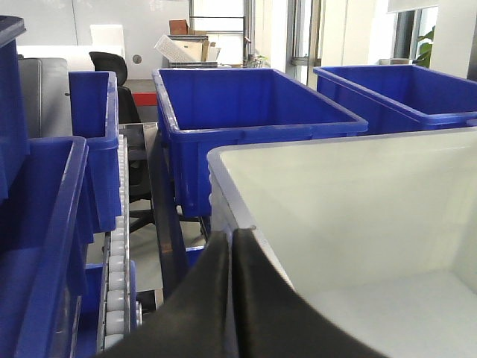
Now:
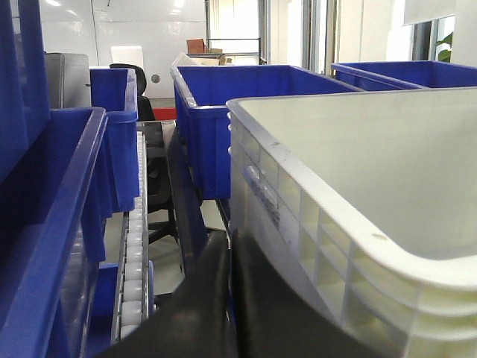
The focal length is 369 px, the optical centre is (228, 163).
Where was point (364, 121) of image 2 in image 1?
[340, 164]
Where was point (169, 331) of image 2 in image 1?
on the gripper
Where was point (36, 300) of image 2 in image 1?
out of view
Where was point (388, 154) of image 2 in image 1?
[363, 193]
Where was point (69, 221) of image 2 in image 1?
[53, 304]
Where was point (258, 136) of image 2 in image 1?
[238, 211]
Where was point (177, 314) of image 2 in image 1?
on the gripper
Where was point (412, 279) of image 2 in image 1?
out of view
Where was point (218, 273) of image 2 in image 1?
on the gripper
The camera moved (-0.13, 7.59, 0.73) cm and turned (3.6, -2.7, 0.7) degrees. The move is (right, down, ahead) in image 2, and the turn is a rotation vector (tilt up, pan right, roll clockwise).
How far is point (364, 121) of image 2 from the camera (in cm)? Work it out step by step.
Same point in image 1: (340, 164)
Lens distortion: small
With the camera's turn undone = (340, 164) rotated by (-3.6, 2.7, -0.7) degrees = (360, 186)
Disparity in y = 186 - 121 = 65 px
Pixels from centre = 186 - 163 = 23 px
Depth = (focal length * move down - pixels from centre * move ahead) / disparity = (369 * 7.59 - 23 * 0.73) / 65 = (2800.71 - 16.79) / 65 = 2783.92 / 65 = 42.8 cm
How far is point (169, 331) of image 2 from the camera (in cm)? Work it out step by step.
Same point in image 1: it moves with the camera, so can't triangulate
Estimated depth: about 6.7 cm
